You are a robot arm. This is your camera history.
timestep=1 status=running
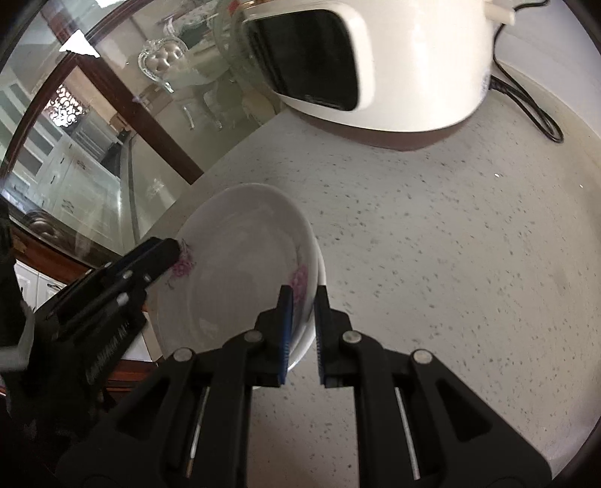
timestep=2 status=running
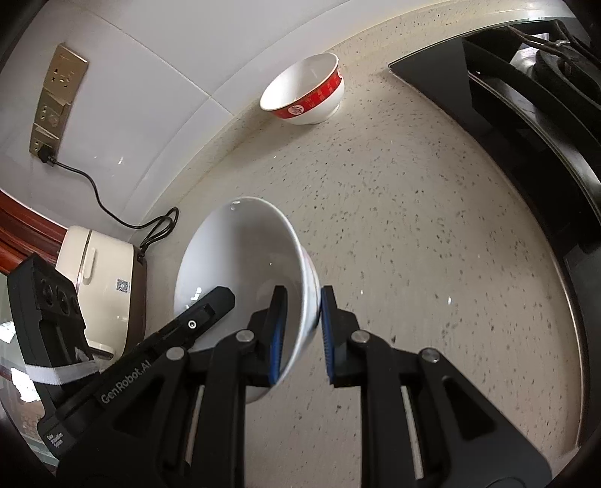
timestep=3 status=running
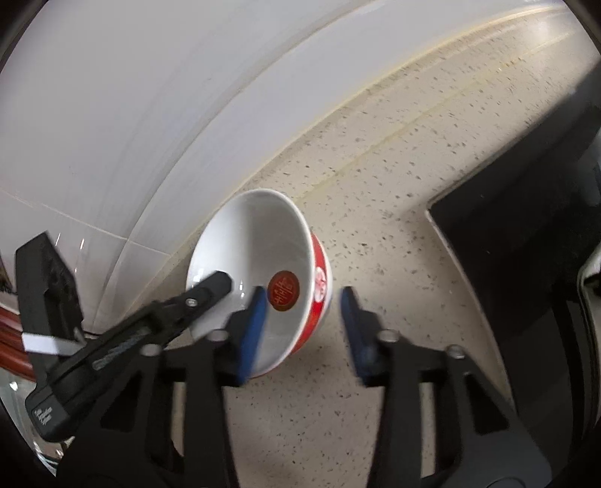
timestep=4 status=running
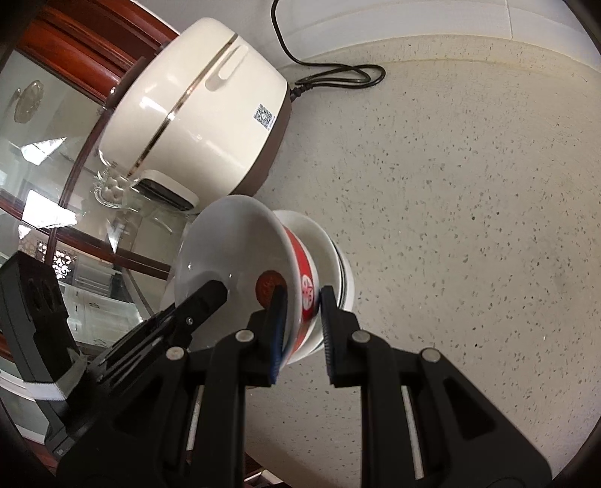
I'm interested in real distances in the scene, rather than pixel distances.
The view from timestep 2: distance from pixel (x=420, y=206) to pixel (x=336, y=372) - 149 mm
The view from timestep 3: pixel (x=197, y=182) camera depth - 185 mm
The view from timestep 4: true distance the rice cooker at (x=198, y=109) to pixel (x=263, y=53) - 253 mm
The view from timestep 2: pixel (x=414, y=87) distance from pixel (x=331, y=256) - 221 mm
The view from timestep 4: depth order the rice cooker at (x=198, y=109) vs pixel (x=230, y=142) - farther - pixel (x=230, y=142)
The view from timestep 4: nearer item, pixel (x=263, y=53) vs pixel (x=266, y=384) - pixel (x=266, y=384)
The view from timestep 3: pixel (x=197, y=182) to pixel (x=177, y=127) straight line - 55 mm
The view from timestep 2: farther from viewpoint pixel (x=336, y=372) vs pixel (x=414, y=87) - pixel (x=414, y=87)
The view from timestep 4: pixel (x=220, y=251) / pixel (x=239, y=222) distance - 30 mm
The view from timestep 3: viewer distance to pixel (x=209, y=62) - 110 mm
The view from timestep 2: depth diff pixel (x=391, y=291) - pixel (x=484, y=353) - 56 mm
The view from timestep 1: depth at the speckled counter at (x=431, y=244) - 152 mm
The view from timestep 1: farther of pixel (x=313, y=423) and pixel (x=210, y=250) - pixel (x=210, y=250)
